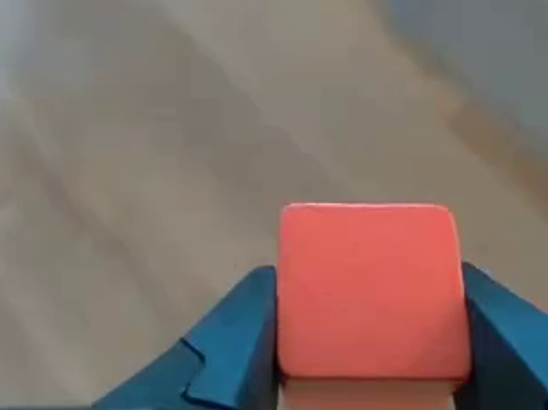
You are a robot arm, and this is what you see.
the orange block @ column 372, row 336 grasp width: 1.1 in
the orange block @ column 372, row 336 depth (from camera): 3.4 in
